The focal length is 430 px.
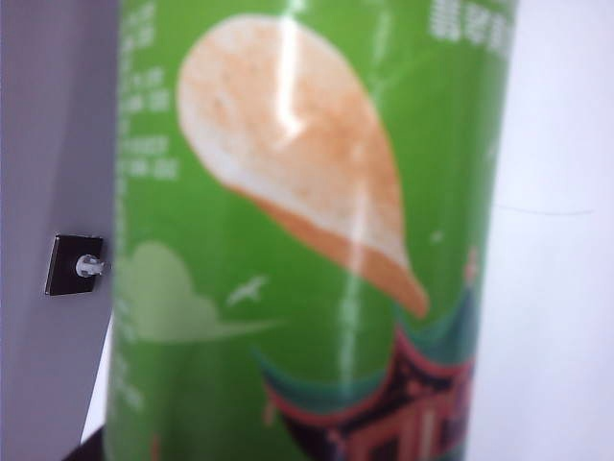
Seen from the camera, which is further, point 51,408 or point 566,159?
point 51,408

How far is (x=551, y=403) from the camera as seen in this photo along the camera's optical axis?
0.196m

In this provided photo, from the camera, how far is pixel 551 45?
0.206m

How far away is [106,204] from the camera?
28.24 inches

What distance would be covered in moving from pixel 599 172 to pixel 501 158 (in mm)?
41

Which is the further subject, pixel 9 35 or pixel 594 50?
pixel 9 35

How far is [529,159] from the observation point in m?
0.205

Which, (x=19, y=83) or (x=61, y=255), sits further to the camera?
(x=61, y=255)

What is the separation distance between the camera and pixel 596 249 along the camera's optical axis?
19.5cm

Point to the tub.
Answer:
(307, 318)

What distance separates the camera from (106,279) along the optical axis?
0.742 metres

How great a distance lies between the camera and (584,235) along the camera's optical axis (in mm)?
197

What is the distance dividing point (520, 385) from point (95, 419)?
0.241 meters

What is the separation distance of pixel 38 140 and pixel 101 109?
117 millimetres

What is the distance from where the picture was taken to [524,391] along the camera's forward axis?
0.655 ft

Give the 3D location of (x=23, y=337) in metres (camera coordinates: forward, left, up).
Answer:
(0.616, 0.411, -0.149)

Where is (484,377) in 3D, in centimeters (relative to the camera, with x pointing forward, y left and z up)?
(20.5, -7.9, -6.8)

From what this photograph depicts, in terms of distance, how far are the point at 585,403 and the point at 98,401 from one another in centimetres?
26.3
